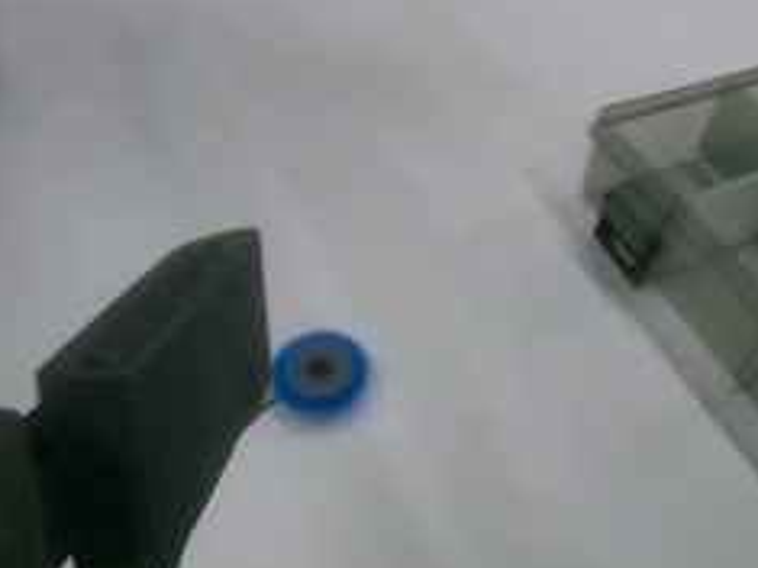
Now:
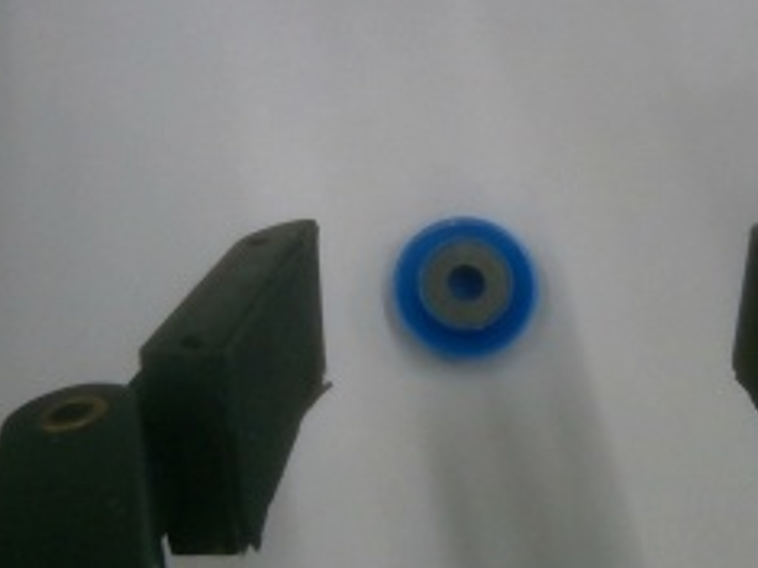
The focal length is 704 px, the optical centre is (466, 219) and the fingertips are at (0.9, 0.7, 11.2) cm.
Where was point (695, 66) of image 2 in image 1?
[450, 215]
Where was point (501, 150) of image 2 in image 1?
[332, 286]
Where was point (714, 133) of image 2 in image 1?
[472, 252]
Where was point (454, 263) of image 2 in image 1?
[310, 357]
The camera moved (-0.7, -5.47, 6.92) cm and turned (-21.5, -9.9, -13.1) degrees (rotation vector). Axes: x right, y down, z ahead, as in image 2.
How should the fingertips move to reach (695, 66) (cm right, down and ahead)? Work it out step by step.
Match in image 1: (450, 215)
Lens distortion: small
With the camera's turn undone = (450, 215) rotated by (21.5, 9.9, 13.1) degrees = (610, -52)
Shift in y = -52 − 66 = -118 px
Pixels from centre = -52 − 219 = -271 px
Depth = (focal length × move down − pixels from centre × move ahead) ÷ shift = (704 × (-5.47) − (-271) × 6.92) ÷ (-118) = (-3850.88 − (-1875.32)) ÷ (-118) = -1975.56 ÷ (-118) = 16.7 cm
Right of the camera = (x − centre x) × depth ÷ focal length = (695 − 466) × 16.7 ÷ 704 = 5.4 cm
Down from the camera = (y − centre y) × depth ÷ focal length = (66 − 219) × 16.7 ÷ 704 = -3.6 cm
Offset = (right, down, depth) − fingertips = (5.4, -3.6, 16.7) − (0.9, 0.7, 11.2) = (4.5, -4.3, 5.5) cm
Is that point where the fingertips would close? no
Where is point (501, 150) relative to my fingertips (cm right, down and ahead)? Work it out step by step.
Match in image 1: (332, 286)
Lens distortion: small
With the camera's turn undone = (332, 286) rotated by (21.5, 9.9, 13.1) degrees = (472, 0)
Shift in y = 0 − 150 = -150 px
Pixels from centre = 0 − 219 = -219 px
Depth = (focal length × move down − pixels from centre × move ahead) ÷ shift = (704 × (-5.47) − (-219) × 6.92) ÷ (-150) = (-3850.88 − (-1515.48)) ÷ (-150) = -2335.4 ÷ (-150) = 15.6 cm
Right of the camera = (x − centre x) × depth ÷ focal length = (501 − 466) × 15.6 ÷ 704 = 0.8 cm
Down from the camera = (y − centre y) × depth ÷ focal length = (150 − 219) × 15.6 ÷ 704 = -1.5 cm
Offset = (right, down, depth) − fingertips = (0.8, -1.5, 15.6) − (0.9, 0.7, 11.2) = (-0.1, -2.2, 4.4) cm
Is that point where the fingertips would close? no
